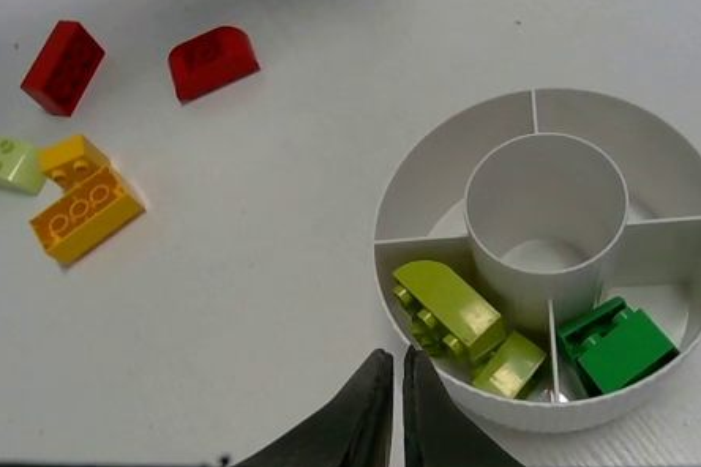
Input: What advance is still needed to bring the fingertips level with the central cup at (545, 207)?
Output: 135 millimeters
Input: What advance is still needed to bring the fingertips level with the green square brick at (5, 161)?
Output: 262 millimeters
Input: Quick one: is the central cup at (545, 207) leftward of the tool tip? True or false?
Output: false
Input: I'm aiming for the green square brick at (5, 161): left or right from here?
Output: left
